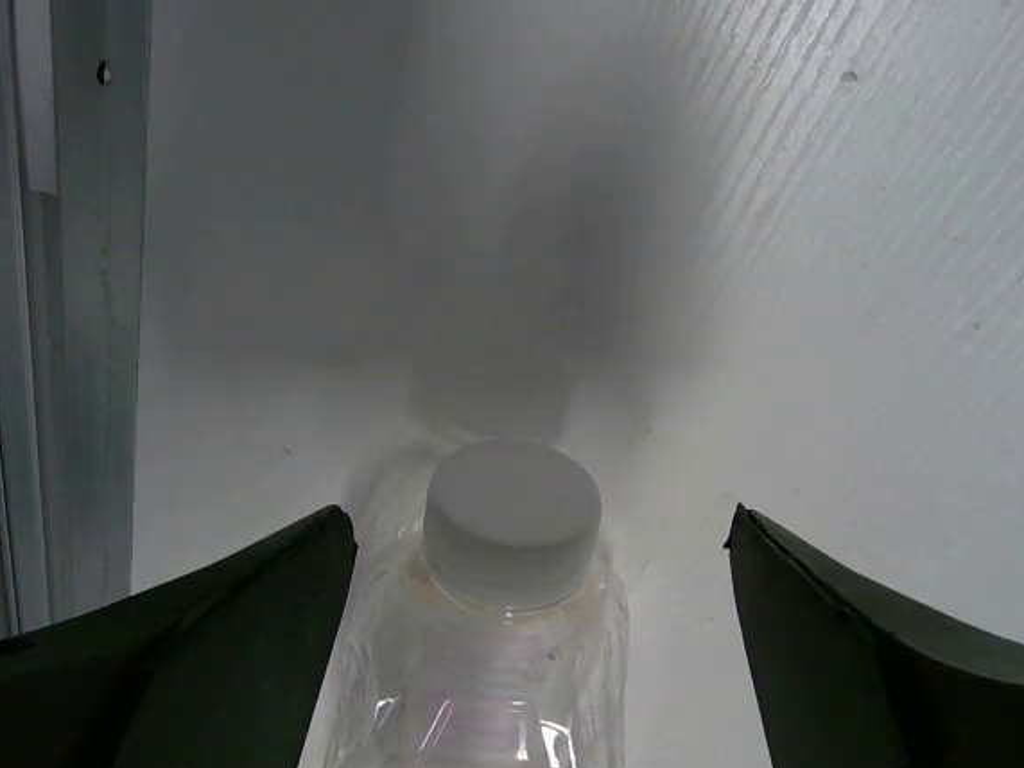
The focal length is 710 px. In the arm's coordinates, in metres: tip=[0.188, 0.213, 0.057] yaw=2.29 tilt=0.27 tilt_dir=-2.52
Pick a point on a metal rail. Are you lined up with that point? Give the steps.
Metal rail: at (67, 307)
Going straight down, the gripper lands at: (543, 399)
Offset right in the picture ≈ -0.118 m
Offset up in the picture ≈ 0.026 m
Picture right, in the arm's axes = (cos(yaw), sin(yaw)) = (cos(2.29), sin(2.29)) = (-0.659, 0.752)
Picture up, in the arm's axes = (-sin(yaw), cos(yaw)) = (-0.752, -0.659)
Move = offset right * picture right + offset up * picture up = -0.118 * (-0.659, 0.752) + 0.026 * (-0.752, -0.659) = (0.058, -0.106) m
New position = tip + move = (0.188, 0.213) + (0.058, -0.106) = (0.246, 0.107) m
Length of the move = sqrt(0.058^2 + (-0.106)^2) = 0.121 m
Lined up (within 0.02 m)? 0.121 >= 0.02, so no
